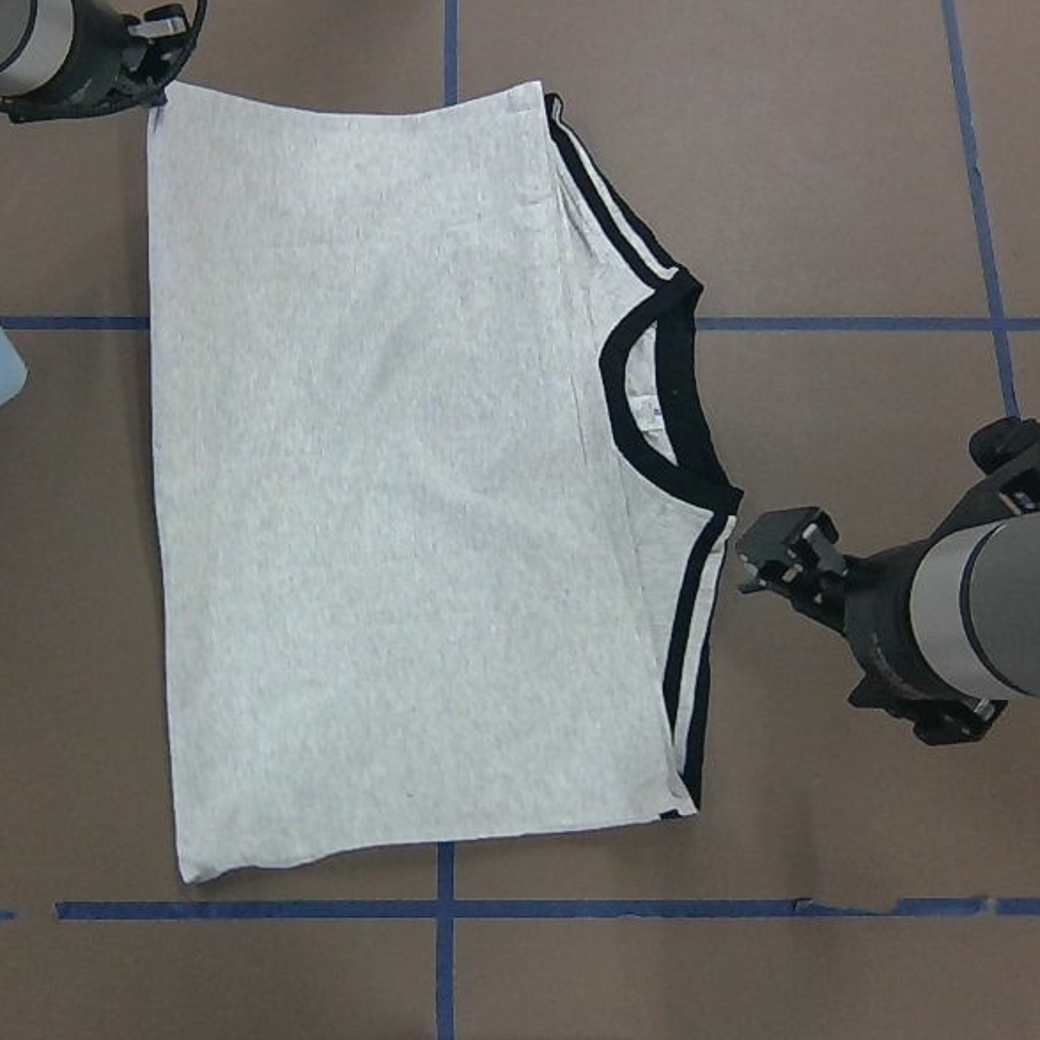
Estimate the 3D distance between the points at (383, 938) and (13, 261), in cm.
54.4
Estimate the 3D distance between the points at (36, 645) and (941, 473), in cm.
62.5
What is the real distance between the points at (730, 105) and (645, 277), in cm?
17.9
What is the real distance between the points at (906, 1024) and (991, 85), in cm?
69.6
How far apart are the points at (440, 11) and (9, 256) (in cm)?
38.8
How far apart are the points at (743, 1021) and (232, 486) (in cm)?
46.6
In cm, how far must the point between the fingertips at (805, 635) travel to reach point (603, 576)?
15.1
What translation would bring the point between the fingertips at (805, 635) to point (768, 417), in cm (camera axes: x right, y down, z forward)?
1.4, -13.3, 15.6
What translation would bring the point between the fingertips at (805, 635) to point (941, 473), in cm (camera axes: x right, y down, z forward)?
13.1, -9.3, 14.0
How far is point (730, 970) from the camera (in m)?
0.74
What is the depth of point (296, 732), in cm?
78.3
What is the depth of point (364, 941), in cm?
74.8
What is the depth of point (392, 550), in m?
0.83
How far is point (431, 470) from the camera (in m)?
0.85
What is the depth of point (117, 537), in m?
0.84
